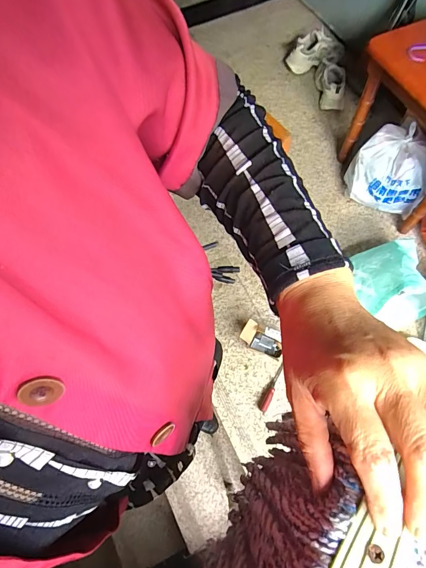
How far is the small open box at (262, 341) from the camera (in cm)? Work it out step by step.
Endpoints: (241, 331), (281, 347)
Physical span ≈ 14.3 cm
Span in the image = √((281 - 241)² + (347 - 331)²) = 43 px
Focal length ≈ 350 px
Distance from the camera = focal length · physical span / span in the image = 350 · 14.3 / 43 = 116.4 cm
